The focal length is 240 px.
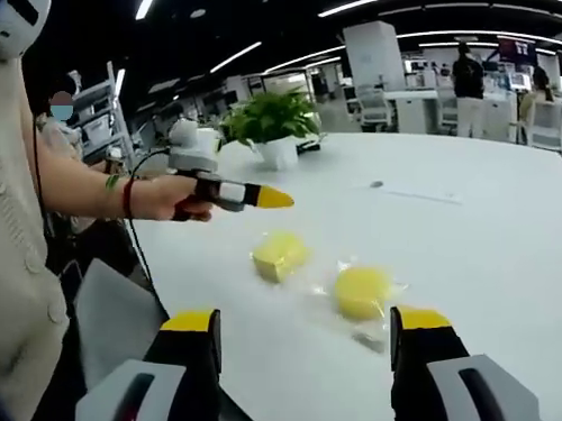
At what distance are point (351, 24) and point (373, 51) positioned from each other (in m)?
0.907

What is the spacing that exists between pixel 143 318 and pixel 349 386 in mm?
358

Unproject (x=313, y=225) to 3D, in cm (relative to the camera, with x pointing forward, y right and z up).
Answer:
(54.9, 7.4, -3.4)

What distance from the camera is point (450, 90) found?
2.177 meters

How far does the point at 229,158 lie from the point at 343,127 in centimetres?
387.5

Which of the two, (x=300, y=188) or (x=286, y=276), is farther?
(x=300, y=188)

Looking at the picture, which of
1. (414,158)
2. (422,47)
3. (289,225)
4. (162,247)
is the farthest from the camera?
(422,47)

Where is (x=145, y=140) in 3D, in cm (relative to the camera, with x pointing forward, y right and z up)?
(506.8, -342.7, 170.3)

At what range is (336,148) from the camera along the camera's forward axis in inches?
41.43

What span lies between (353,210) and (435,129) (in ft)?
10.152

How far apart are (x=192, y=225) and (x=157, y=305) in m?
0.340

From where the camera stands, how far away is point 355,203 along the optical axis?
577 mm

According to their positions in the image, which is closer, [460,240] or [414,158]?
[460,240]

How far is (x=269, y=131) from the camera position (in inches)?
34.28

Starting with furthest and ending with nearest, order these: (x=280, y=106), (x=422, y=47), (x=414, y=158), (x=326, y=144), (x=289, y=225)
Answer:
(x=422, y=47) → (x=326, y=144) → (x=280, y=106) → (x=414, y=158) → (x=289, y=225)

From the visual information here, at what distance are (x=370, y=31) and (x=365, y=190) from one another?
541.5 cm

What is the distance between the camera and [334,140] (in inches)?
46.74

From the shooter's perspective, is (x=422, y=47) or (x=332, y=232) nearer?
(x=332, y=232)

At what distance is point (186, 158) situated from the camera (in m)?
0.301

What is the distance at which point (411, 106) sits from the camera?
101.42 inches

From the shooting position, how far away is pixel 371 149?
91.9 cm

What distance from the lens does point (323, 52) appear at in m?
4.862

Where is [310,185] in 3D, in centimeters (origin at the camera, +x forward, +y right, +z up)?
(75.4, 9.5, 7.9)
